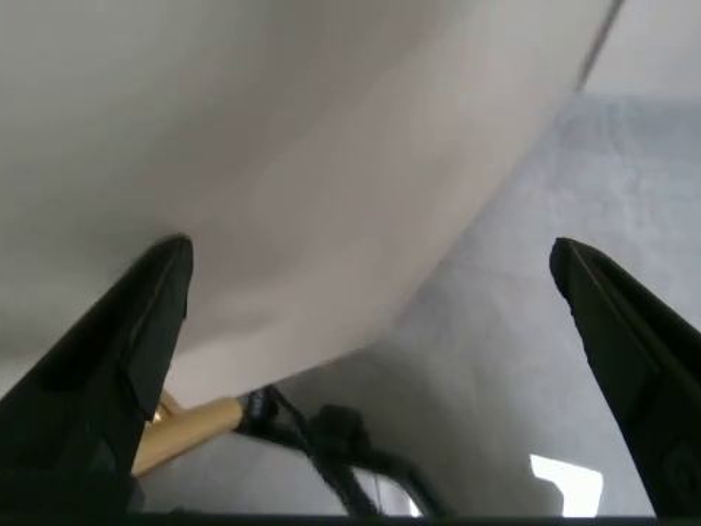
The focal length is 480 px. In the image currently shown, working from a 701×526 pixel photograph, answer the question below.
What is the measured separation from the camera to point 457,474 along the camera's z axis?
2.313 feet

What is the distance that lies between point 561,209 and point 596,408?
286mm

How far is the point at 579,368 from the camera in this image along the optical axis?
67.6 centimetres

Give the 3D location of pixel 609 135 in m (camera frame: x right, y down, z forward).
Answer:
(0.379, -0.187, 0.701)

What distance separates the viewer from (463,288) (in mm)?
731

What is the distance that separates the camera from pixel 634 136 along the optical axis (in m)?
0.69

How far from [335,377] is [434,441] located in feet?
0.59

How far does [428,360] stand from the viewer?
730mm

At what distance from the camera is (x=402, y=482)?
0.52m

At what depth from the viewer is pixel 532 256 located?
0.71m

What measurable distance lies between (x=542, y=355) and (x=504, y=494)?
0.21m

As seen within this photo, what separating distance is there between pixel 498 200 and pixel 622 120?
20.7 centimetres

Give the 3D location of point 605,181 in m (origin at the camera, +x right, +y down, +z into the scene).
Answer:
(0.370, -0.118, 0.697)

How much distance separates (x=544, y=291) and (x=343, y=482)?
0.40 m

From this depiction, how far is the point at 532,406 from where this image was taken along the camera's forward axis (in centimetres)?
68.5

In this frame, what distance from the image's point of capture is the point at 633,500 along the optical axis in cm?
64.1

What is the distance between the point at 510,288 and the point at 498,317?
0.05 meters

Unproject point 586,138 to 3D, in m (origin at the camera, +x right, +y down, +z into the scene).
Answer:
(0.349, -0.185, 0.709)
